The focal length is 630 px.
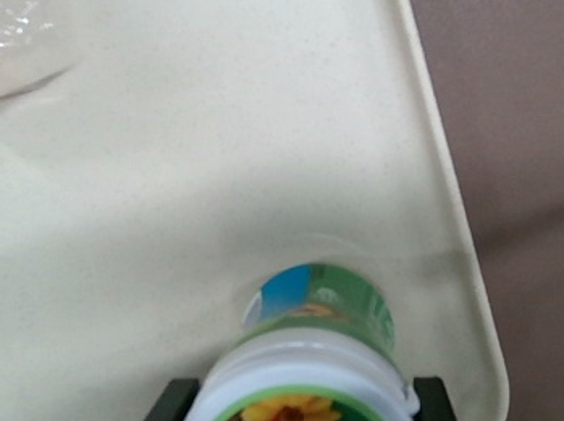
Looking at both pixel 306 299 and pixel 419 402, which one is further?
pixel 306 299

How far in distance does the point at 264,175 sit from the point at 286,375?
93 mm

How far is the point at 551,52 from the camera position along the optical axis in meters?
0.193

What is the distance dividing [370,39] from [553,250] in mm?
95

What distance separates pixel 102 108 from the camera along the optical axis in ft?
0.694

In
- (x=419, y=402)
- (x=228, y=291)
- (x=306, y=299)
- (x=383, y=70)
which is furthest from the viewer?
(x=228, y=291)

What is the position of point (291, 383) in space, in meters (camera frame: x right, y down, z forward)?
(0.002, 0.035, 0.128)

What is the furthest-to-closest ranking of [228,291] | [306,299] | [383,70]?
1. [228,291]
2. [383,70]
3. [306,299]

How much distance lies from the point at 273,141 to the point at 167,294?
0.213ft

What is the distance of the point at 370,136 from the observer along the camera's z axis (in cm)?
20.2

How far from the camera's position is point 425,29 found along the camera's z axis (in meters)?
0.197

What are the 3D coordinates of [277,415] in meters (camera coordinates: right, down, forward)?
(-0.001, 0.042, 0.129)

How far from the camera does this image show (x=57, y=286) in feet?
0.738

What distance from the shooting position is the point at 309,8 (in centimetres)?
19.7

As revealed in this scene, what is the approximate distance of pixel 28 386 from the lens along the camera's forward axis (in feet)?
0.765

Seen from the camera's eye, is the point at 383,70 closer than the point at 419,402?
No

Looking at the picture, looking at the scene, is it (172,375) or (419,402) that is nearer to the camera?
(419,402)

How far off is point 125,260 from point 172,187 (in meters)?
0.031

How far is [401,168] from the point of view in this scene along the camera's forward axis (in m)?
0.203

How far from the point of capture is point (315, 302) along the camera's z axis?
17.4 centimetres

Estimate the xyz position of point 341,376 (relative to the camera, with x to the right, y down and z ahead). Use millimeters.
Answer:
(12, 34, 128)

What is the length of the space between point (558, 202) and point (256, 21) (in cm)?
11.7

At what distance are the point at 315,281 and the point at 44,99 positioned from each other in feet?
0.355
